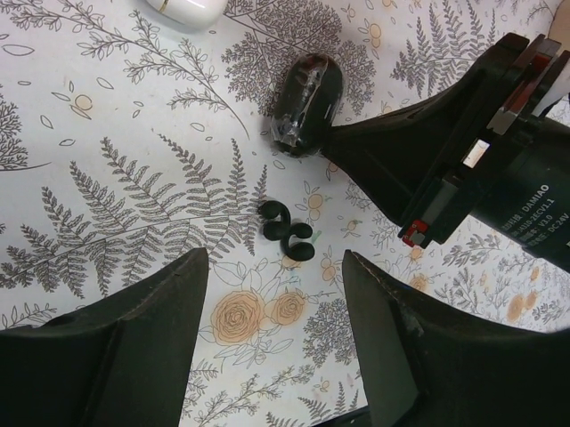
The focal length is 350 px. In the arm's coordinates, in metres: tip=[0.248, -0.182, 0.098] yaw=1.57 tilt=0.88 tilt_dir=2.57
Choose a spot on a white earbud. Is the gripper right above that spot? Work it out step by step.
White earbud: at (197, 13)
Going straight down, the gripper lands at: (205, 226)
Offset right in the picture: about -0.010 m
Offset up in the picture: about 0.113 m
Picture right, in the arm's axes = (cos(yaw), sin(yaw)) = (cos(1.57), sin(1.57)) = (0.001, 1.000)
Picture up, in the arm's axes = (-sin(yaw), cos(yaw)) = (-1.000, 0.001)
Move = offset right * picture right + offset up * picture up = -0.010 * (0.001, 1.000) + 0.113 * (-1.000, 0.001) = (-0.113, -0.010) m
Goal = tip + move = (0.248, -0.182) + (-0.113, -0.010) = (0.135, -0.192) m
Distance to move = sqrt((-0.113)^2 + (-0.010)^2) = 0.113 m
Lined up (within 0.02 m)? 0.113 >= 0.02, so no
